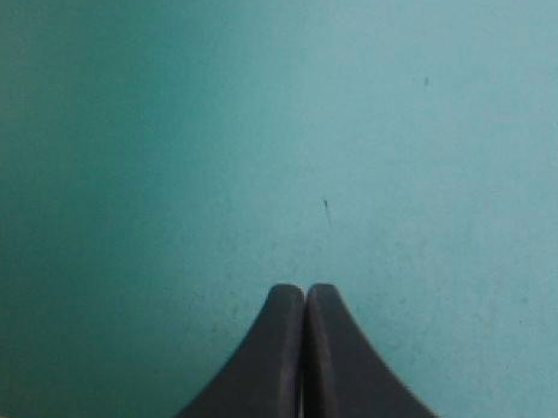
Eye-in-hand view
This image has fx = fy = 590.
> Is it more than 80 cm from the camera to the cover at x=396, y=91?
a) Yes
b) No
b
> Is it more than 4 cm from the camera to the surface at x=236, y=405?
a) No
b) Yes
b
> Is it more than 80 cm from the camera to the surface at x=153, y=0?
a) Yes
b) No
b
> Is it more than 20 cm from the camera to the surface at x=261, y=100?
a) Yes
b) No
a
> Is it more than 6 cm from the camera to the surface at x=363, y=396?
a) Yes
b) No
a
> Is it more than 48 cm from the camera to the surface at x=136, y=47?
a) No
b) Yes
a
